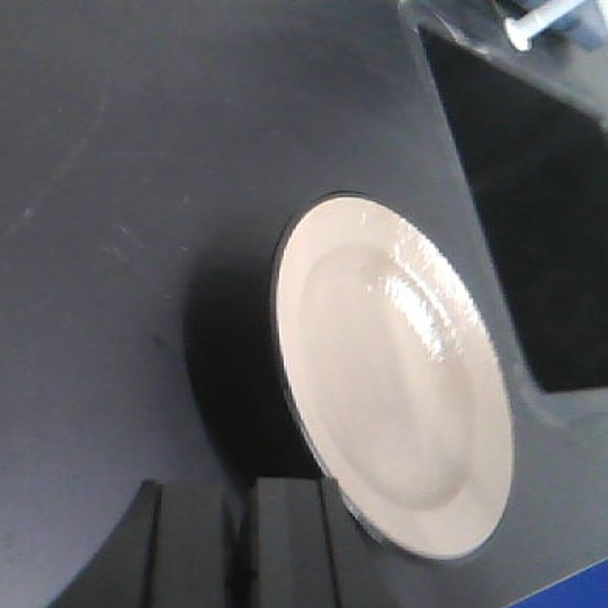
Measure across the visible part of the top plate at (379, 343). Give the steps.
Actual size ≈ 21.5 cm
Edge pixels: (323, 201), (464, 554)
Size in pixels = √((464 − 323)² + (554 − 201)²) = 380 px
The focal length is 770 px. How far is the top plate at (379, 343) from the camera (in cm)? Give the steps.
Depth = focal length × actual size ÷ size in pixels = 770 × 21.5 ÷ 380 = 43.6 cm
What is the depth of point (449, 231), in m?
0.68
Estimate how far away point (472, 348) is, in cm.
52.5
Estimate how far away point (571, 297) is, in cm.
92.4
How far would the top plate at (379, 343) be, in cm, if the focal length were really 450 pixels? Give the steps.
Depth = focal length × actual size ÷ size in pixels = 450 × 21.5 ÷ 380 = 25.5 cm
